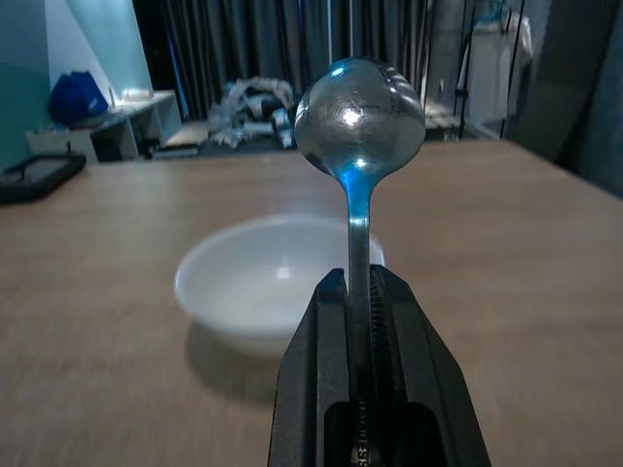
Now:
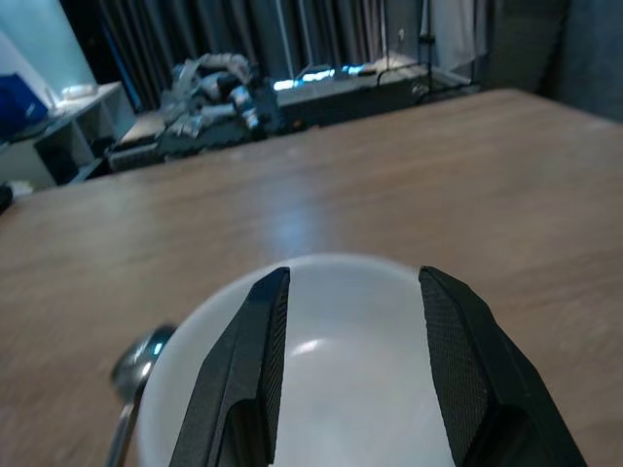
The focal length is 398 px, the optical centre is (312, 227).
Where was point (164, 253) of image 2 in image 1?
[195, 216]
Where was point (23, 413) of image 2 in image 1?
[89, 290]
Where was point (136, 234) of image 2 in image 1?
[176, 202]
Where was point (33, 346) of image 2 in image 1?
[95, 257]
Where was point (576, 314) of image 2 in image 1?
[471, 282]
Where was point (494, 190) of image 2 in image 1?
[453, 207]
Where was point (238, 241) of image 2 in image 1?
[252, 215]
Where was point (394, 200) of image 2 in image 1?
[376, 204]
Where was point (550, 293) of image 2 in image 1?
[460, 270]
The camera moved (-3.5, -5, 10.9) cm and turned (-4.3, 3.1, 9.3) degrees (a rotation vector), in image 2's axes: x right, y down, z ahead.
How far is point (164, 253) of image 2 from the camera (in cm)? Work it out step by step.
Same point in image 1: (195, 216)
Lens distortion: small
Without the rotation = (195, 216) rotated by (4.3, -3.1, -9.3) degrees = (168, 207)
Parallax in y = 207 - 253 = -46 px
Pixels from centre = 207 - 227 = -20 px
Depth = (focal length * move down - pixels from centre * move ahead) / parallax = (398 * (-5) - (-20) * 10.9) / (-46) = (-1990 - (-218)) / (-46) = -1772 / (-46) = 38.5 cm
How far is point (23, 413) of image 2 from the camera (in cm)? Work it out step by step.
Same point in image 1: (89, 290)
Lens distortion: small
Without the rotation = (89, 290) rotated by (4.3, -3.1, -9.3) degrees = (74, 299)
Parallax in y = 299 - 413 = -114 px
Pixels from centre = 299 - 227 = 72 px
Depth = (focal length * move down - pixels from centre * move ahead) / parallax = (398 * (-5) - 72 * 10.9) / (-114) = (-1990 - 784.8) / (-114) = -2774.8 / (-114) = 24.3 cm
